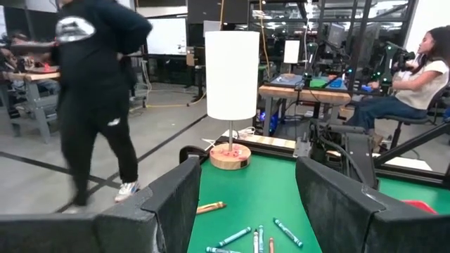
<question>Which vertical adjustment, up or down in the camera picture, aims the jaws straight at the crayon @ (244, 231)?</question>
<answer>Down</answer>
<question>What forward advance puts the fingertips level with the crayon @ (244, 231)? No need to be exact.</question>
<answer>Roughly 0.28 meters</answer>
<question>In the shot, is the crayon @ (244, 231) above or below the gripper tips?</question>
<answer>Below</answer>
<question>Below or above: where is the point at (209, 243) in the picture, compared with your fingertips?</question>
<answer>Below</answer>
